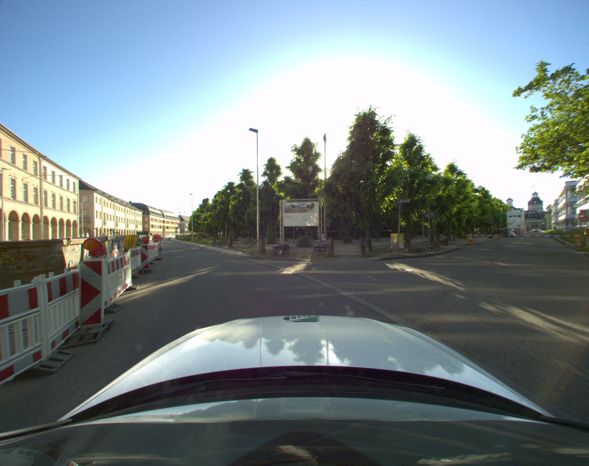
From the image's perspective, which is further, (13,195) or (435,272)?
(13,195)

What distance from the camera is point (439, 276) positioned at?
7.03 metres

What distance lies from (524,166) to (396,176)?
7.58 meters

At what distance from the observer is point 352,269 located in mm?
8688

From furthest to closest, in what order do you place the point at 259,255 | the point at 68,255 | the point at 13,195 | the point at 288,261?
1. the point at 13,195
2. the point at 259,255
3. the point at 288,261
4. the point at 68,255

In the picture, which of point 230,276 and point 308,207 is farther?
point 308,207

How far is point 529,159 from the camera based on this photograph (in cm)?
1084

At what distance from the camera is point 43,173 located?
34.5 meters

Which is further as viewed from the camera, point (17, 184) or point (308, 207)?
point (17, 184)

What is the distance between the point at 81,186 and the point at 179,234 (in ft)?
85.7

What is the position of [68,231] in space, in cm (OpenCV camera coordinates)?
(-4522, -6, 4326)

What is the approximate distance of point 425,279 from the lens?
6755mm

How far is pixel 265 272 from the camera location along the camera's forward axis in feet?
28.6

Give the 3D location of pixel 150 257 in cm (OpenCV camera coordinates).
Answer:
(-647, 109, 964)

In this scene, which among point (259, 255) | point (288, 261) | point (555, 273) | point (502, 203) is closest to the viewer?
point (555, 273)

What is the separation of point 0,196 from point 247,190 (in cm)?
2644

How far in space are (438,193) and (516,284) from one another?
828 inches

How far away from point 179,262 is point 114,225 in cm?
8561

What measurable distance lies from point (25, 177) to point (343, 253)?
42742mm

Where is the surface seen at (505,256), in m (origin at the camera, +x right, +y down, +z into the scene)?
(11.19, 1.34, 11.92)

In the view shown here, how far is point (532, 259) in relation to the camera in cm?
1065

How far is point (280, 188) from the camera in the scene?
20.5 m

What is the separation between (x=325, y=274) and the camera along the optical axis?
781 centimetres
